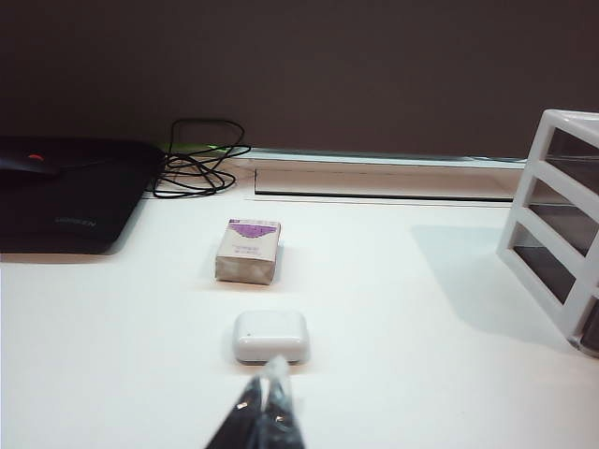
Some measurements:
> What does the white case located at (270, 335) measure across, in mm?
Roughly 35 mm.
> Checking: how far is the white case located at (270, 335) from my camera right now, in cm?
Roughly 31 cm.
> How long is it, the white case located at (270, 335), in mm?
Roughly 55 mm.
